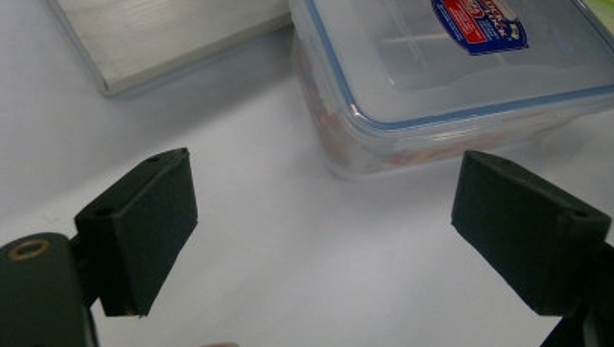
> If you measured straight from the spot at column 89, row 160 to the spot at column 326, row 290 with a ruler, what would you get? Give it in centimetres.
15.6 centimetres
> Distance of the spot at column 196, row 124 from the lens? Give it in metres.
0.212 metres
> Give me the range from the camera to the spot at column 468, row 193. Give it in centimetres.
9.8 centimetres
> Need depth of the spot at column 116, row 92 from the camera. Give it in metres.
0.205 metres
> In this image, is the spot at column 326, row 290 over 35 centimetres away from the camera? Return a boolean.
false
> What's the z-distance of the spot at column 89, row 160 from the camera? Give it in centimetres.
19.0 centimetres
